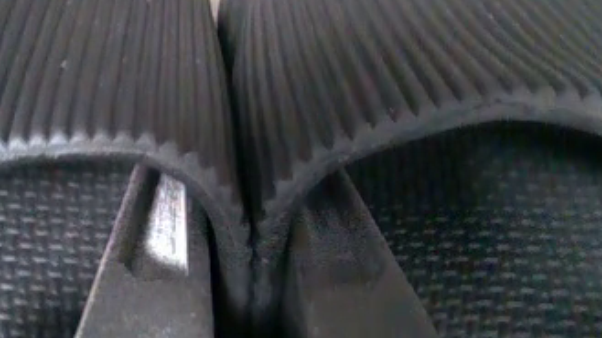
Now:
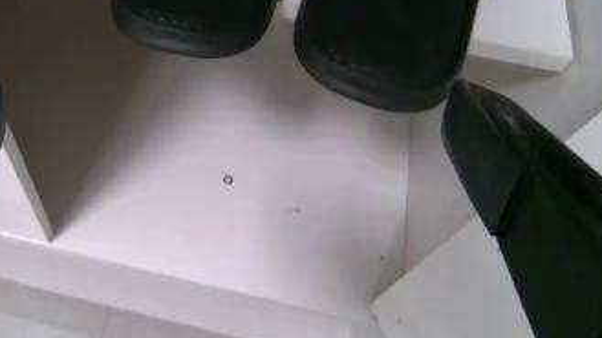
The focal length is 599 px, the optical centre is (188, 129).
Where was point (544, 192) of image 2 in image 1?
on the gripper
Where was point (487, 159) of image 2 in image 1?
on the gripper
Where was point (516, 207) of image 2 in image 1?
on the gripper
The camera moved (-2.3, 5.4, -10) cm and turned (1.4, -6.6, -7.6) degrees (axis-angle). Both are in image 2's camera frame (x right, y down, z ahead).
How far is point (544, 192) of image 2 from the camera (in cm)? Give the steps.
In image 1: it moves with the camera, so can't triangulate
Depth ≈ 9.5 cm
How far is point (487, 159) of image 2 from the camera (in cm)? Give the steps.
In image 1: it moves with the camera, so can't triangulate
Depth ≈ 11.3 cm
